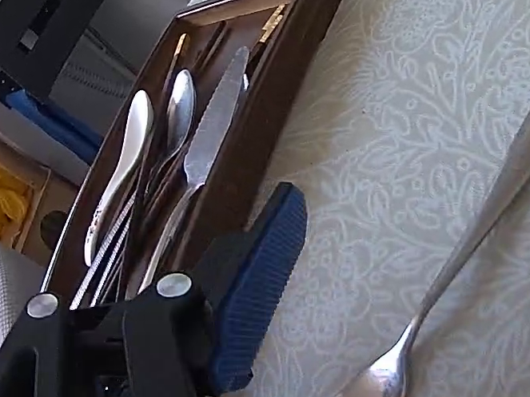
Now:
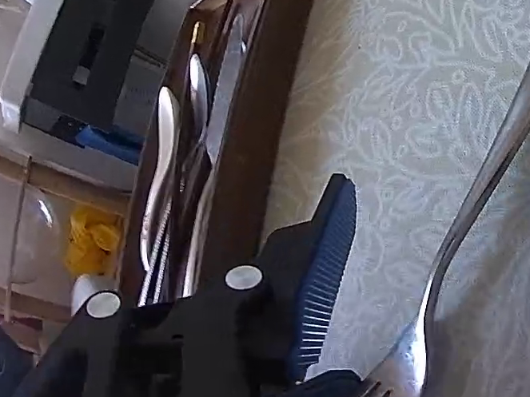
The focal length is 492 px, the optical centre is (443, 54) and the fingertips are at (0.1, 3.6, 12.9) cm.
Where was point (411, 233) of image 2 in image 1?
[402, 290]
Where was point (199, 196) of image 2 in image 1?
[169, 210]
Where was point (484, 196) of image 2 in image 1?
[460, 264]
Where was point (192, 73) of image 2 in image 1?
[176, 85]
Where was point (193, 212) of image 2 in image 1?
[158, 223]
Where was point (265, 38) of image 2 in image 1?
[269, 79]
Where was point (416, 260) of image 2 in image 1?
[405, 314]
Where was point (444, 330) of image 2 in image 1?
[421, 375]
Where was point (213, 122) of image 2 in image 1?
[196, 142]
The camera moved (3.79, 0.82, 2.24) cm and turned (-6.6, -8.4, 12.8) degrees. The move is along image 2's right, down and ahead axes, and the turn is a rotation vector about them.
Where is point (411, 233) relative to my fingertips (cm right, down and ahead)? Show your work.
Match in image 1: (402, 290)
Lens distortion: noticeable, but triangulation still works here
With the camera's turn undone = (402, 290) rotated by (6.6, 8.4, -12.8) degrees = (519, 220)
Shift in x = 519 − 411 = 108 px
Pixels from centre = 519 − 443 = 76 px
Depth = (focal length × move right − pixels from centre × move ahead) / shift = (492 × 3.79 − 76 × 2.24) / 108 = (1864.68 − 170.24) / 108 = 1694.44 / 108 = 15.7 cm
Right of the camera ≈ -1.1 cm
Down from the camera ≈ 6.0 cm
Offset = (right, down, depth) − fingertips = (-1.1, 6.0, 15.7) − (0.1, 3.6, 12.9) = (-1.2, 2.4, 2.8) cm
Between the fingers? no
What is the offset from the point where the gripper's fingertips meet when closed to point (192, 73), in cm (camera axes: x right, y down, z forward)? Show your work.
Match in image 1: (176, 85)
Lens distortion: noticeable, but triangulation still works here
With the camera's turn undone = (176, 85) rotated by (6.6, 8.4, -12.8) degrees = (270, 75)
Shift in x = 270 − 192 = 78 px
Pixels from centre = 270 − 443 = -173 px
Depth = (focal length × move right − pixels from centre × move ahead) / shift = (492 × 3.79 − (-173) × 2.24) / 78 = (1864.68 − (-387.52)) / 78 = 2252.2 / 78 = 28.9 cm
Right of the camera ≈ -16.4 cm
Down from the camera ≈ 1.2 cm
Offset = (right, down, depth) − fingertips = (-16.4, 1.2, 28.9) − (0.1, 3.6, 12.9) = (-16.5, -2.4, 16.0) cm
Between the fingers? no
